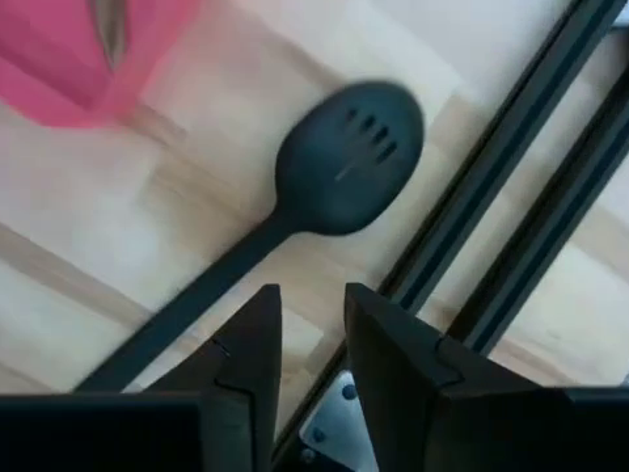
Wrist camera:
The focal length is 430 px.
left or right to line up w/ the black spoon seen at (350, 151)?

Relative to the end effector, the black spoon seen at (350, 151) falls on the right.

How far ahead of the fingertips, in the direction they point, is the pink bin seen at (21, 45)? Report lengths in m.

The axial distance from the jaws to the pink bin seen at (21, 45) is 0.147 metres.

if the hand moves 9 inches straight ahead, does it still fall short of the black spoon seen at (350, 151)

No

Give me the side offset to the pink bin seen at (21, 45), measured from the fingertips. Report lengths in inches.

Taken left-right from the claw, the pink bin seen at (21, 45) is located 5.8 inches to the left.

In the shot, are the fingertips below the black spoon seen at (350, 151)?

Yes.

